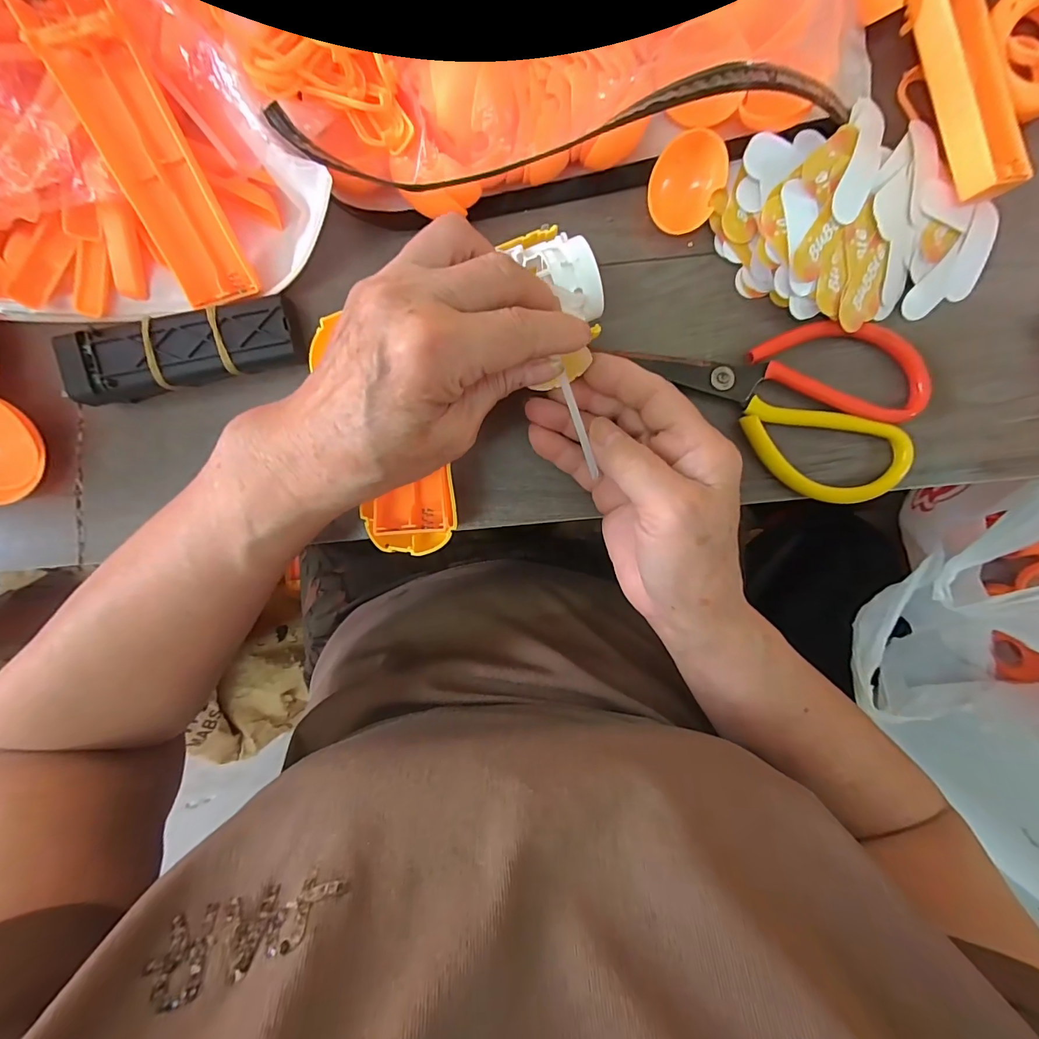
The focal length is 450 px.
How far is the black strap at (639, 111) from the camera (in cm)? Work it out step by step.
Edges: (311, 159), (849, 111)
Actual size ≈ 23.8 cm
Size in the image = √((849 − 311)² + (159 − 111)²) = 540 px
Depth = focal length × actual size ÷ size in the image = 450 × 23.8 ÷ 540 = 19.8 cm
